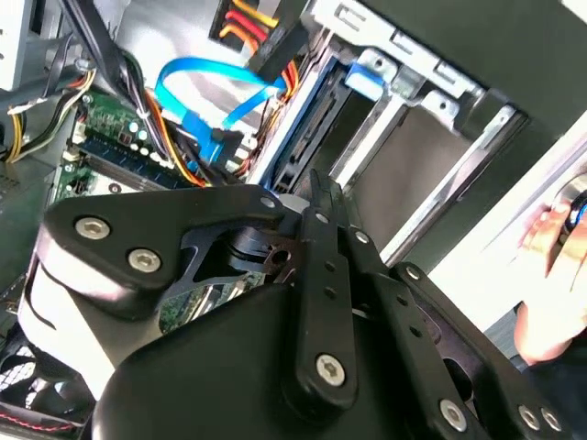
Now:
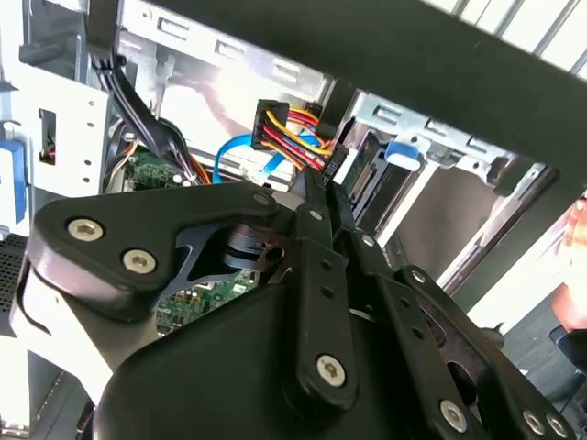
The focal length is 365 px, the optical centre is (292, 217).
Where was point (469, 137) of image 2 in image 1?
[437, 60]
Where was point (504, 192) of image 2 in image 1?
[470, 139]
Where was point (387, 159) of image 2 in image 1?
[348, 84]
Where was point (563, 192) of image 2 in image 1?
[532, 144]
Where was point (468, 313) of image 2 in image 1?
hidden
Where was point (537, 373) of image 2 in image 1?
hidden
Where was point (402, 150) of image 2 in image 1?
[365, 75]
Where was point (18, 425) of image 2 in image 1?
out of view
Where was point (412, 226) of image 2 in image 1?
[375, 205]
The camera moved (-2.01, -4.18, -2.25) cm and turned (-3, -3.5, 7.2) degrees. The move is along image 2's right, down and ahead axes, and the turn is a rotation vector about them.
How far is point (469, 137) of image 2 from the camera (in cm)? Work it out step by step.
In image 1: (437, 60)
Lens distortion: small
Corrected for the turn = (437, 60) rotated by (3, 3.5, -7.2) degrees = (444, 13)
Shift in y = 13 − 137 = -124 px
Pixels from centre = 13 − 217 = -204 px
Depth = (focal length × move down − pixels from centre × move ahead) / shift = (365 × (-4.18) − (-204) × (-2.25)) / (-124) = (-1525.7 − 459) / (-124) = -1984.7 / (-124) = 16.0 cm
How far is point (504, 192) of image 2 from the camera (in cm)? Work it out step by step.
In image 1: (470, 139)
Lens distortion: small
Corrected for the turn = (470, 139) rotated by (3, 3.5, -7.2) degrees = (488, 92)
Shift in y = 92 − 192 = -100 px
Pixels from centre = 92 − 217 = -125 px
Depth = (focal length × move down − pixels from centre × move ahead) / shift = (365 × (-4.18) − (-125) × (-2.25)) / (-100) = (-1525.7 − 281.25) / (-100) = -1806.95 / (-100) = 18.1 cm
